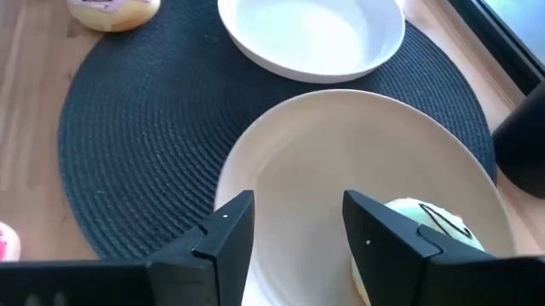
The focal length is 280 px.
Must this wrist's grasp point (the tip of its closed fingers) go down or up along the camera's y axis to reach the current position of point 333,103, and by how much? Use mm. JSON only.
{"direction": "up", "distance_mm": 61}

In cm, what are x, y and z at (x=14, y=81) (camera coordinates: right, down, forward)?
(-23.2, -6.5, 24.3)

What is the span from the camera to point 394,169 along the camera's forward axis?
0.738 ft

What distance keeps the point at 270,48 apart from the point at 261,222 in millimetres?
181

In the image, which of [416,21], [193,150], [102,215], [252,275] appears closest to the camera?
[252,275]

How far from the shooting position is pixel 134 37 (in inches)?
10.93

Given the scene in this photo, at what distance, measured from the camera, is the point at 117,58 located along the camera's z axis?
0.263m

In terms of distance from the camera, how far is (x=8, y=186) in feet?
0.653

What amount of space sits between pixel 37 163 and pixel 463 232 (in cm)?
30.8

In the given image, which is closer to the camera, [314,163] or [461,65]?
[314,163]

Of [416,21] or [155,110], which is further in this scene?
[416,21]

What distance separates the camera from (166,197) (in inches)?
8.03

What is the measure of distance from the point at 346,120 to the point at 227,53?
140 mm

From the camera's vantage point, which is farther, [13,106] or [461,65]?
[461,65]

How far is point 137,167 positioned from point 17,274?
0.633ft

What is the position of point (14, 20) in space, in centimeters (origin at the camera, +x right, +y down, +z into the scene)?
(-26.4, -13.4, 27.6)

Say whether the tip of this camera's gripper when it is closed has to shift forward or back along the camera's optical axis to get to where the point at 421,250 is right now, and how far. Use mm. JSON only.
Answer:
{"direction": "back", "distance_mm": 48}

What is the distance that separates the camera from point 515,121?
23.3cm

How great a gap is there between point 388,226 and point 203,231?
49 mm

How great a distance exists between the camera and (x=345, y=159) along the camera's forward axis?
22.7 cm

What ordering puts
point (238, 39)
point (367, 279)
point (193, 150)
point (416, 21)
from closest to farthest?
point (367, 279)
point (193, 150)
point (238, 39)
point (416, 21)

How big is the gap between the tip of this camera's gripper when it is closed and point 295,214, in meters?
0.096

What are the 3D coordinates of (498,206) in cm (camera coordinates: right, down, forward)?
(15.6, 3.7, 19.1)

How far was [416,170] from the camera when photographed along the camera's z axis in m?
0.221

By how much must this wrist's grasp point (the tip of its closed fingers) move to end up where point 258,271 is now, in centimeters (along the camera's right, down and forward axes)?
(-2.2, 5.6, 6.6)

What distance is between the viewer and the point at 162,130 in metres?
0.230

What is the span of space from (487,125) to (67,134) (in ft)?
1.242
